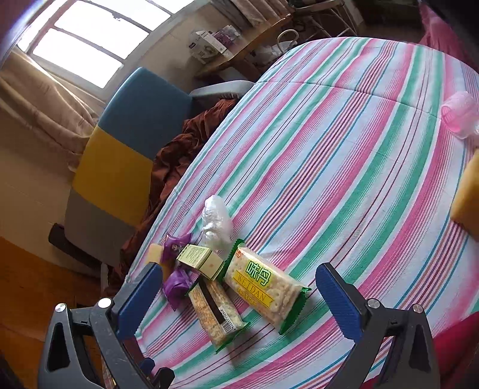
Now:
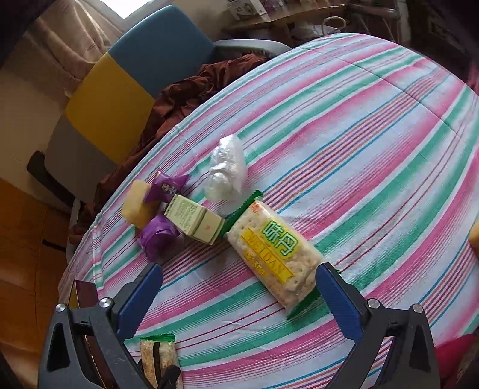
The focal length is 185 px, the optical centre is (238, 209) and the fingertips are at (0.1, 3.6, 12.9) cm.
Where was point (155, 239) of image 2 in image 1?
[175, 291]
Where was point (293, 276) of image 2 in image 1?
[273, 300]
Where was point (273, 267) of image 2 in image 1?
[258, 296]
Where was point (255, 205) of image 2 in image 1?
[238, 251]
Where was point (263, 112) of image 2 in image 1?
[237, 162]
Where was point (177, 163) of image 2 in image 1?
[181, 224]
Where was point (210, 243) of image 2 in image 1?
[212, 278]
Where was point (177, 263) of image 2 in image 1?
[192, 310]
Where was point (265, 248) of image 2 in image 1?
[250, 283]
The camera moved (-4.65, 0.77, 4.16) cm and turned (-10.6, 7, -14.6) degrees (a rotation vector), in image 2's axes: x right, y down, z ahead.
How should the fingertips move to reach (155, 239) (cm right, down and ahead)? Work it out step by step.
Match in image 1: (175, 291)
Lens distortion: too large to triangulate
Depth: about 20.7 cm
Right of the camera: about -10.1 cm
Down from the camera: about 3.7 cm
From the fingertips = (right, down, depth) - fingertips = (-10.1, 3.7, 20.7) - (0.1, 3.6, 12.9) = (-10.2, 0.1, 7.8) cm
Between the fingers? no
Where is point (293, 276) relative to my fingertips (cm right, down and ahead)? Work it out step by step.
Match in image 1: (273, 300)
Lens distortion: large, but it mostly cancels out here
Without the rotation = (273, 300) rotated by (10.6, -7, 14.6) degrees = (231, 263)
Parallax in x = 231 - 293 = -62 px
Pixels from centre = 231 - 238 = -7 px
Depth = (focal length * move right - pixels from centre * move ahead) / parallax = (185 * (-4.65) - (-7) * 4.16) / (-62) = (-860.25 - (-29.12)) / (-62) = -831.13 / (-62) = 13.4 cm
Right of the camera: about 4.4 cm
Down from the camera: about 5.3 cm
From the fingertips = (right, down, depth) - fingertips = (4.4, 5.3, 13.4) - (0.1, 3.6, 12.9) = (4.3, 1.7, 0.5) cm
Between the fingers? maybe
